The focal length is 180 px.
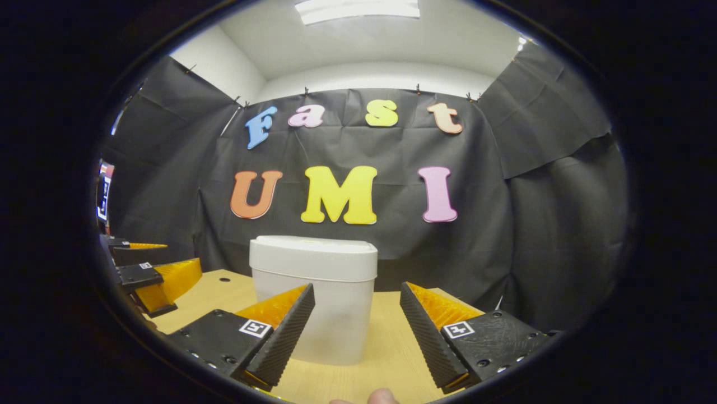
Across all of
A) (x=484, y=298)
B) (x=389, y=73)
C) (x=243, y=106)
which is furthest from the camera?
(x=389, y=73)

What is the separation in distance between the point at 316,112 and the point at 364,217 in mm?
782

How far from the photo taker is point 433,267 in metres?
0.733

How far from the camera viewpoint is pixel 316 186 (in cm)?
83.0

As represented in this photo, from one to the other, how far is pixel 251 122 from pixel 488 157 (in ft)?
5.059

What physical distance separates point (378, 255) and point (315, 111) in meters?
0.992

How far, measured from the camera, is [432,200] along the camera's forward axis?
2.535 ft

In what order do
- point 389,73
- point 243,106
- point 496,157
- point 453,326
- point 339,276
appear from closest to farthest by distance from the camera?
1. point 453,326
2. point 339,276
3. point 496,157
4. point 243,106
5. point 389,73

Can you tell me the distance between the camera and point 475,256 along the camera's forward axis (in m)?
0.717

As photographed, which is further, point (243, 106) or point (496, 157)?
point (243, 106)

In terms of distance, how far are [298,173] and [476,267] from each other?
3.423 feet

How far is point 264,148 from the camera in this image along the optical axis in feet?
2.953

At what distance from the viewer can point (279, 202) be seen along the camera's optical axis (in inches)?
32.54

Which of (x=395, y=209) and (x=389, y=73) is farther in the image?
(x=389, y=73)

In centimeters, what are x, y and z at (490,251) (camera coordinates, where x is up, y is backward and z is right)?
(-24.2, -70.8, 65.3)

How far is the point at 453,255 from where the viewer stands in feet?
2.403

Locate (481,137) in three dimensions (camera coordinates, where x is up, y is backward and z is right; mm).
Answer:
(467, -783, 690)

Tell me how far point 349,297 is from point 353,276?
0.042 m

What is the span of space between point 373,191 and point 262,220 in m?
0.580

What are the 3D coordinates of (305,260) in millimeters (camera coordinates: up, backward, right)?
(-84, -241, -81)

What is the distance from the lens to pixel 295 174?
85.4cm

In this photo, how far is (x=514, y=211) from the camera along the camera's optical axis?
2.275 ft

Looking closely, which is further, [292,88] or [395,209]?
[292,88]
